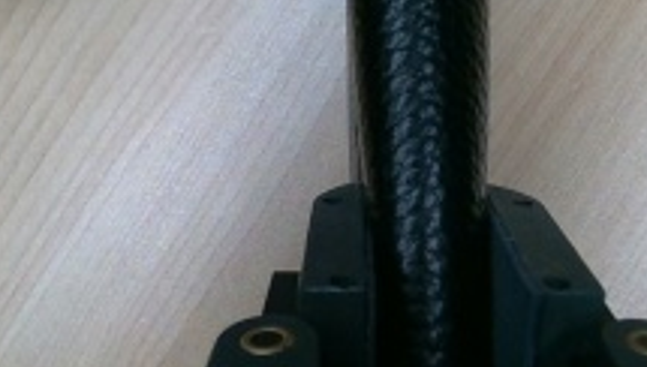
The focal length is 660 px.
(1) Work out how far the point at (x=504, y=332) is from the camera's viewpoint. Reply in plain English.
Solution: Seen from the camera, the point at (x=504, y=332) lies at a depth of 85mm.
(2) distance from camera to the point at (x=603, y=242)? Reply in plain English.
Solution: The depth at the point at (x=603, y=242) is 166mm.
(3) Tell me which of the point at (x=290, y=157) and the point at (x=398, y=365) is more distant from the lens. Reply in plain English.
Solution: Looking at the point at (x=290, y=157) and the point at (x=398, y=365), the one further back is the point at (x=290, y=157).
(4) Estimate, in the real 3D scene, the distance from the point at (x=585, y=203) to the point at (x=603, y=242). Reply in plain English.
Solution: The direct distance between the point at (x=585, y=203) and the point at (x=603, y=242) works out to 11mm.
(5) Depth of the point at (x=543, y=188) from the viewer? Reply in plain English.
Solution: The distance between the lens and the point at (x=543, y=188) is 170mm.
